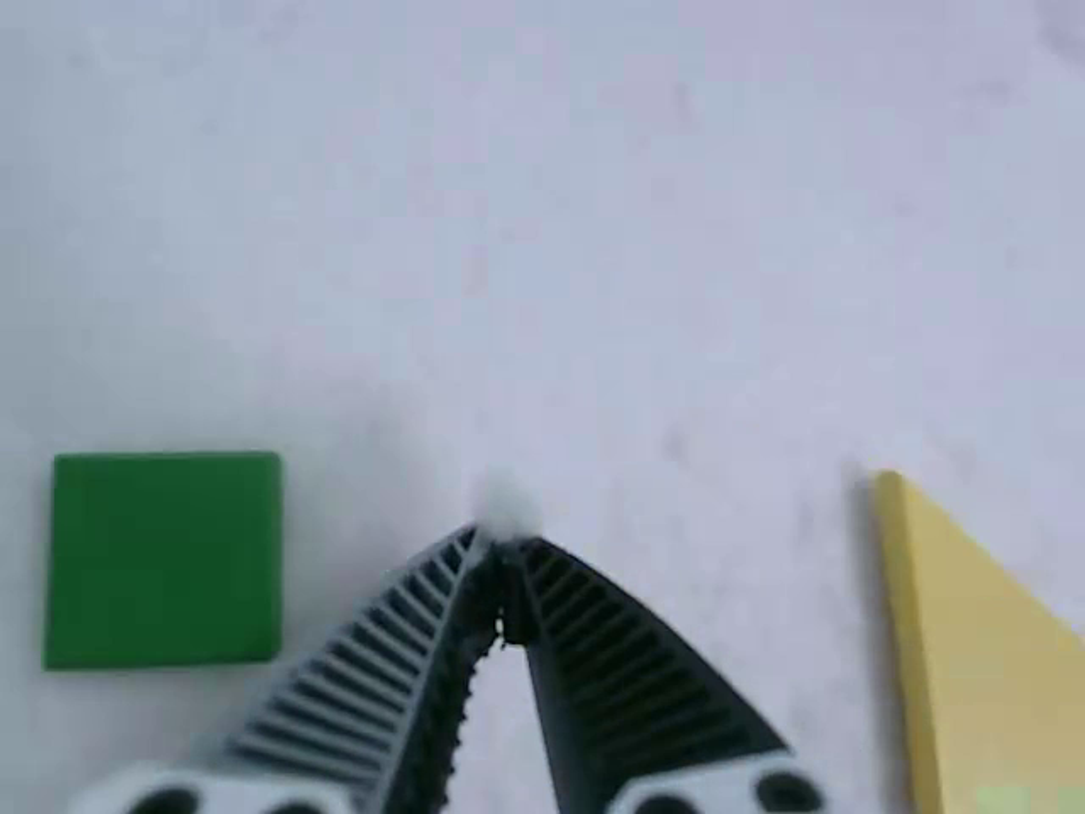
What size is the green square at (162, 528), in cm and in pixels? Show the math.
True span ≈ 3.5 cm
Edge pixels: (162, 453), (162, 665)
Span in the image = 665 − 453 = 212 px
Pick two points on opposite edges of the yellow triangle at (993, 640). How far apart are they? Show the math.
True span ≈ 3.4 cm
Edge pixels: (893, 654), (1072, 630)
Span in the image = √((1072 − 893)² + (654 − 630)²) = 181 px
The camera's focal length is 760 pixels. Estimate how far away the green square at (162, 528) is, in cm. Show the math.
Distance = focal length × true span / span in the image = 760 × 3.5 / 212 = 12.5 cm
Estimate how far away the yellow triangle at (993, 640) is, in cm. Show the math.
Distance = focal length × true span / span in the image = 760 × 3.4 / 181 = 14.3 cm
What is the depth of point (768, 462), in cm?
15.6
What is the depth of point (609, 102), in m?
0.168
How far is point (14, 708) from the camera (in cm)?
13.0
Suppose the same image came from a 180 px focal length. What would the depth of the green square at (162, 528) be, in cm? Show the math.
Distance = focal length × true span / span in the image = 180 × 3.5 / 212 = 3.0 cm
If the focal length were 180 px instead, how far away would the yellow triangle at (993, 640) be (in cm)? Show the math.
Distance = focal length × true span / span in the image = 180 × 3.4 / 181 = 3.4 cm
